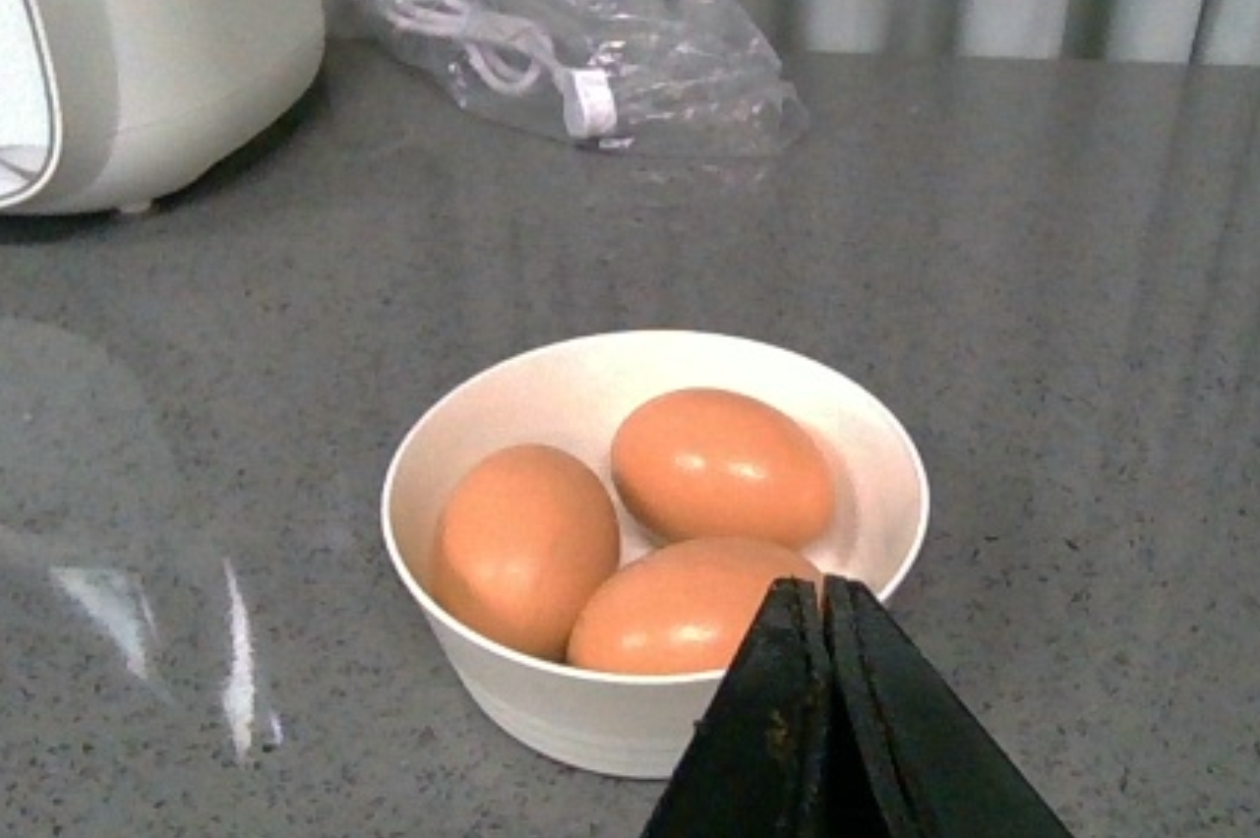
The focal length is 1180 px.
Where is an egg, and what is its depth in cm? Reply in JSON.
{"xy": [709, 461], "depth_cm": 27.8}
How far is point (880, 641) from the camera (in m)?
0.09
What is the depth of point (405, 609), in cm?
28.9
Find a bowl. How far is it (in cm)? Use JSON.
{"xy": [565, 393], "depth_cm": 30.0}
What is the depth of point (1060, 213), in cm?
48.5
